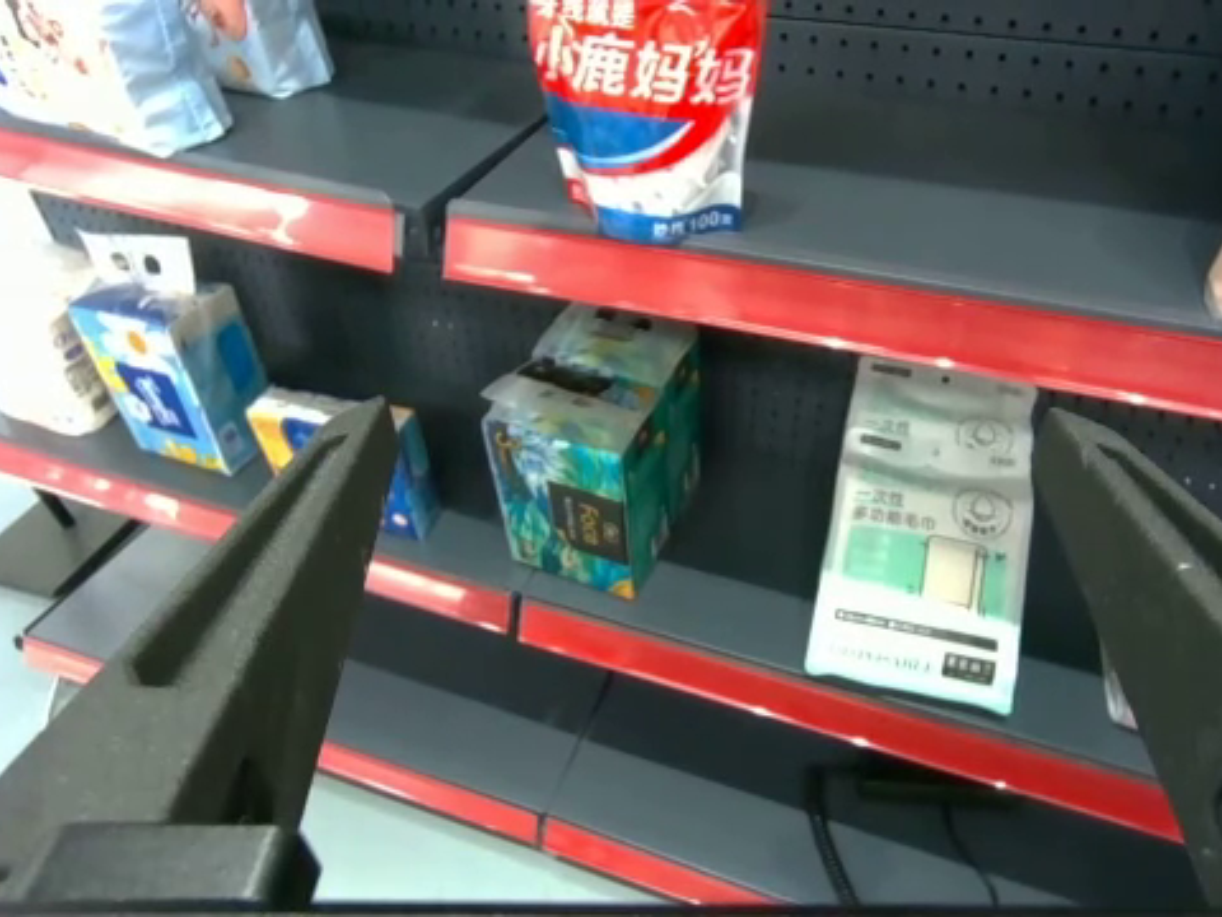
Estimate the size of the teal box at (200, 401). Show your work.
True size ≈ 19.4 cm
Edge pixels: (144, 288), (235, 471)
Apparent size = √((235 - 144)² + (471 - 288)²) = 204 px
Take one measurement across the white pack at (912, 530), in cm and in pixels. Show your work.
True size ≈ 16.4 cm
Edge pixels: (833, 517), (1026, 551)
Apparent size = √((1026 - 833)² + (551 - 517)²) = 196 px
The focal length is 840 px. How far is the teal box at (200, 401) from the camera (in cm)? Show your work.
Distance from the camera = focal length · true size / apparent size = 840 · 19.4 / 204 = 79.9 cm
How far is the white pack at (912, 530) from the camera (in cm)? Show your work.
Distance from the camera = focal length · true size / apparent size = 840 · 16.4 / 196 = 70.3 cm
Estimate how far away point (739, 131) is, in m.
0.461
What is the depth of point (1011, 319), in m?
0.444
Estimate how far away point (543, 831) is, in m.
0.948
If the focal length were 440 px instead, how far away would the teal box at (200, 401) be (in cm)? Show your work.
Distance from the camera = focal length · true size / apparent size = 440 · 19.4 / 204 = 41.8 cm
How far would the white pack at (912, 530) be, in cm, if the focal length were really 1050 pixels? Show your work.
Distance from the camera = focal length · true size / apparent size = 1050 · 16.4 / 196 = 87.9 cm
